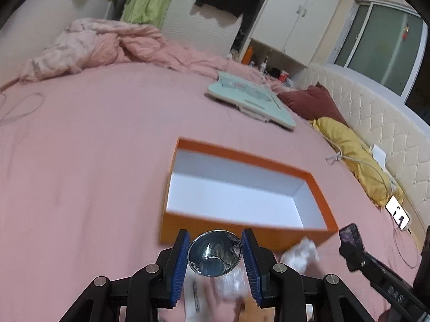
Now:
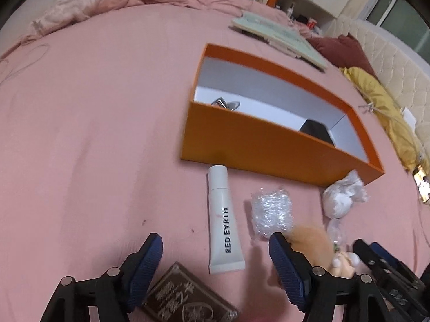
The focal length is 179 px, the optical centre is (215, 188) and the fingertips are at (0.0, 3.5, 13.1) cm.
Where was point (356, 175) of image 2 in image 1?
[308, 240]
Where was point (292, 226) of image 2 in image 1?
[246, 291]
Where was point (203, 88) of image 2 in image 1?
[177, 175]
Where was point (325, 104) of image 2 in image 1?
[285, 176]
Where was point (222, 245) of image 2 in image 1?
[193, 307]
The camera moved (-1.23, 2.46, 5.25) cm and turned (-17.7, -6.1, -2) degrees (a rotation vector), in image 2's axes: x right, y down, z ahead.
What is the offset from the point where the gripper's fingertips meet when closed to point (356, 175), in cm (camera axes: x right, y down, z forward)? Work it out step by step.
Match in image 1: (308, 240)
Lens distortion: too large to triangulate
Estimated depth ≈ 15.0 cm
Right of the camera ≈ 15.3 cm
Down from the camera ≈ -1.4 cm
From the fingertips = (right, down, depth) − fingertips = (15.3, -1.4, 15.0) − (0.0, 3.5, 13.1) = (15.3, -4.9, 1.9) cm
Between the fingers? no
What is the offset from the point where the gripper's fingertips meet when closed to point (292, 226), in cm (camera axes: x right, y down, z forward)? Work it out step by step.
Match in image 1: (246, 291)
Lens distortion: too large to triangulate
Estimated depth ≈ 13.0 cm
Right of the camera ≈ 6.1 cm
Down from the camera ≈ 3.0 cm
From the fingertips = (right, down, depth) − fingertips = (6.1, 3.0, 13.0) − (0.0, 3.5, 13.1) = (6.1, -0.5, -0.1) cm
Between the fingers? no
